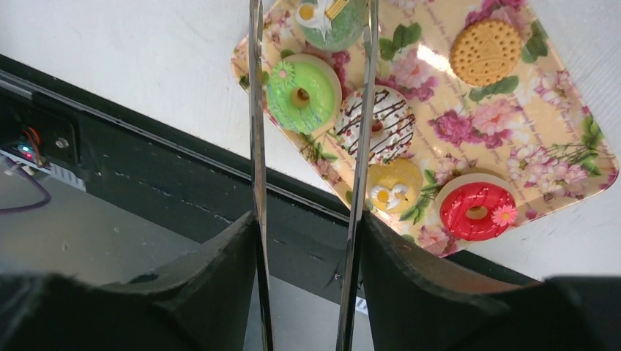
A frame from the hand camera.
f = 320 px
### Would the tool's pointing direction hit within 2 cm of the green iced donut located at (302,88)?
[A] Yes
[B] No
B

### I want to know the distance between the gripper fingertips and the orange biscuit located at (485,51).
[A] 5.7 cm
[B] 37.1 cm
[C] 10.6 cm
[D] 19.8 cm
D

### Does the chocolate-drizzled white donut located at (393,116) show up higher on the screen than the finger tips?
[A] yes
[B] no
A

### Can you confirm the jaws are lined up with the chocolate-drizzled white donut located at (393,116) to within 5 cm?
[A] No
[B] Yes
A

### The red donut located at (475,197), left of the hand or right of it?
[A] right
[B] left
A

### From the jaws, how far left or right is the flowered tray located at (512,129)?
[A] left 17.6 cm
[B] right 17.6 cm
B

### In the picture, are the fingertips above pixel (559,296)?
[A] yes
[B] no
A

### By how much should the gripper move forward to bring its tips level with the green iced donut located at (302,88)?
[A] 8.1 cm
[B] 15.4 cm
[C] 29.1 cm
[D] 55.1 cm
B

